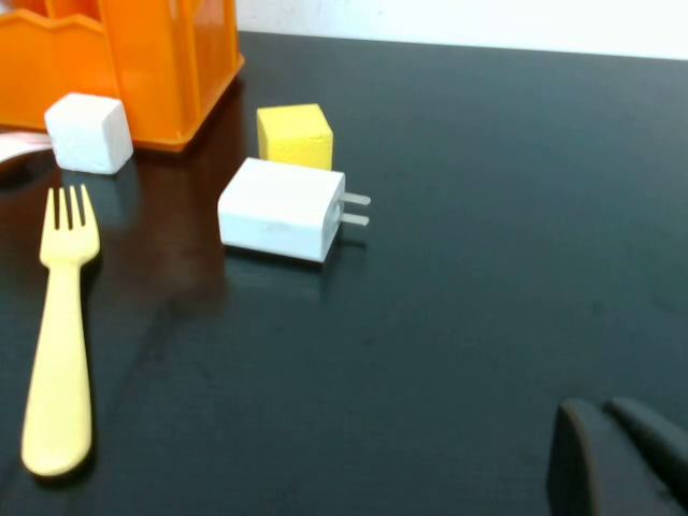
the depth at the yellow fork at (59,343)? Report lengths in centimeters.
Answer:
26.7
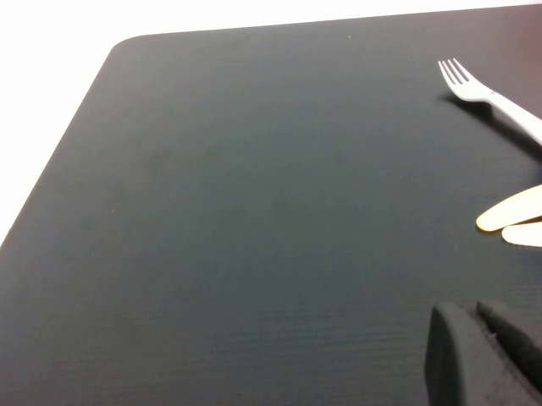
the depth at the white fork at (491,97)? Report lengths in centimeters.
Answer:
37.5
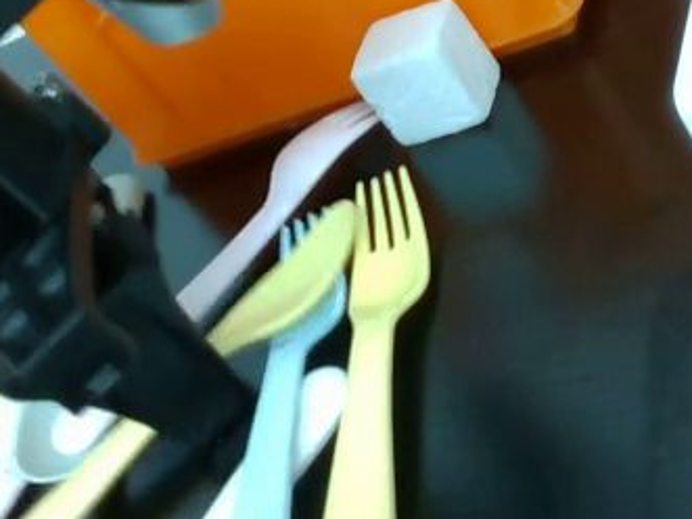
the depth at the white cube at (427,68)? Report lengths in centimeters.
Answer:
40.5
